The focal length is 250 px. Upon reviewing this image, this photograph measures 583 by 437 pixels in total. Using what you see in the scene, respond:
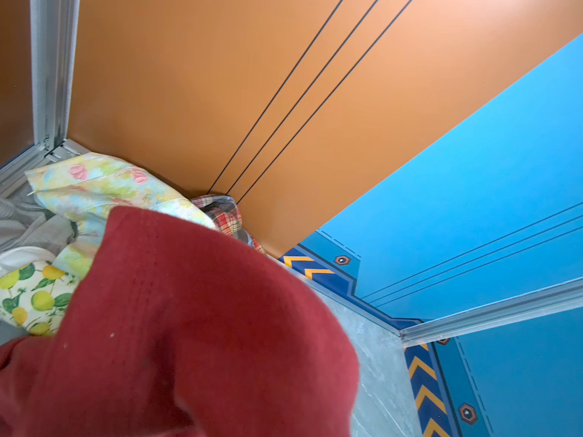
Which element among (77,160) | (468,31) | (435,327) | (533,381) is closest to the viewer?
(468,31)

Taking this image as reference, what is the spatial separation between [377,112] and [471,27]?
14.7 cm

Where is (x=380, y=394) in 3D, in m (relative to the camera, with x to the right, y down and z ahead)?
(0.238, 0.452, 0.734)

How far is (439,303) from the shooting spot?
0.855 metres

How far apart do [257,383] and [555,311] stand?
0.980m

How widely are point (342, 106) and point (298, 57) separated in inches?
4.24

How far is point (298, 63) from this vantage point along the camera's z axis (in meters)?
0.400

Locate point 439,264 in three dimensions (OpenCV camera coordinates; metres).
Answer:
(0.389, 0.115, 0.726)

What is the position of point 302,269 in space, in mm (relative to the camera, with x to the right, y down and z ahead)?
(28, 146, 783)

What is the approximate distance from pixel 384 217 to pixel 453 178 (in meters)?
0.149

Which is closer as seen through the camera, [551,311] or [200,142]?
[200,142]

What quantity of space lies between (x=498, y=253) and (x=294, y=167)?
0.548m

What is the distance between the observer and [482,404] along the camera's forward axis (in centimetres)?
76.6

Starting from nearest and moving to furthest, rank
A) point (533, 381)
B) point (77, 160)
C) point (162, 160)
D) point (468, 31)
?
point (468, 31), point (77, 160), point (162, 160), point (533, 381)

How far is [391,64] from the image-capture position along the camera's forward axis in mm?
399

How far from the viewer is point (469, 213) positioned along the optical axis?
0.597m

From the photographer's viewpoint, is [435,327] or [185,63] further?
[435,327]

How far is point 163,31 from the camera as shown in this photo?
37.0cm

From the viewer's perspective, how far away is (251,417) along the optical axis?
0.205 feet

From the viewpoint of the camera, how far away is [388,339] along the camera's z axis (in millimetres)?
888

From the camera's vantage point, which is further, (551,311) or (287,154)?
(551,311)

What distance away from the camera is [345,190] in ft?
1.866

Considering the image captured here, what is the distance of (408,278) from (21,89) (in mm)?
966
